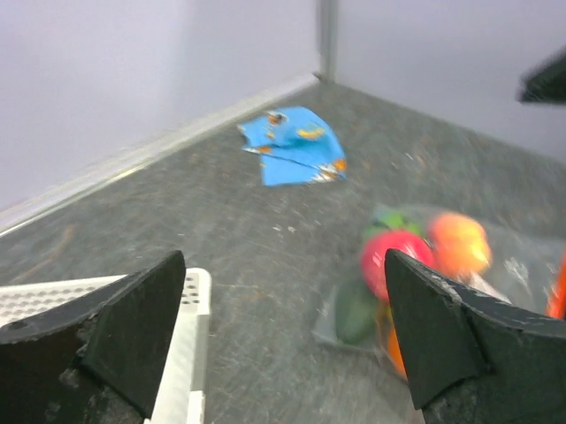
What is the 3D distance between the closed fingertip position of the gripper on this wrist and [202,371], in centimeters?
23.9

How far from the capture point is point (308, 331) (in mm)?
441

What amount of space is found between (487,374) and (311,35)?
102.2cm

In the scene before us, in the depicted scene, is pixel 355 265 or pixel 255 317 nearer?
pixel 255 317

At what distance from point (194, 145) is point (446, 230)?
0.56 metres

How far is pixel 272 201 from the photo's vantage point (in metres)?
0.62

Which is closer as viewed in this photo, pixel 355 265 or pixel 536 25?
pixel 355 265

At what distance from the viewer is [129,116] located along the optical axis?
2.284 feet

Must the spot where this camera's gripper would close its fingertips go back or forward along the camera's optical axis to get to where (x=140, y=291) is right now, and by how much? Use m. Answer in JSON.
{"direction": "back", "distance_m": 0.046}

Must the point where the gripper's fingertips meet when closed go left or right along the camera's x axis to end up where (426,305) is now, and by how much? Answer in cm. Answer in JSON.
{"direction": "right", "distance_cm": 4.4}

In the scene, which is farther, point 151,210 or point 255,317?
point 151,210

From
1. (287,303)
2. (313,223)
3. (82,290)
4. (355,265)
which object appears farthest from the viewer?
(313,223)

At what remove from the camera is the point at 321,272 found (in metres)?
0.51

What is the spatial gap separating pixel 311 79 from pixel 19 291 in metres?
0.86

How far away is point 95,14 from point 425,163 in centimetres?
65.3

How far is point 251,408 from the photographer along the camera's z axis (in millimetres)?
378

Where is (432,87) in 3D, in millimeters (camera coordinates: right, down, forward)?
(345, -298, 824)

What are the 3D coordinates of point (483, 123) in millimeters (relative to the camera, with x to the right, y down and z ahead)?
(442, -201, 777)

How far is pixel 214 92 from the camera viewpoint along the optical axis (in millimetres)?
815

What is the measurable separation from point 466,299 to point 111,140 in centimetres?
74.6

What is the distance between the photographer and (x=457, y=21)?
0.72 metres

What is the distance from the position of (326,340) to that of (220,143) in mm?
503

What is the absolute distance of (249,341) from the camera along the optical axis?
0.43 meters

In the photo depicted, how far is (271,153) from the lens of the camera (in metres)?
0.73

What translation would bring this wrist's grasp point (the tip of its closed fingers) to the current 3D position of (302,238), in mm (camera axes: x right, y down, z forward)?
(24, 24, 408)

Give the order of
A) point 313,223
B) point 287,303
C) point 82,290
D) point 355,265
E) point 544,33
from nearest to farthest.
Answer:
1. point 82,290
2. point 287,303
3. point 355,265
4. point 313,223
5. point 544,33

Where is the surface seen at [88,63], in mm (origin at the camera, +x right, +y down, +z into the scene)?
(-351, -261, 599)
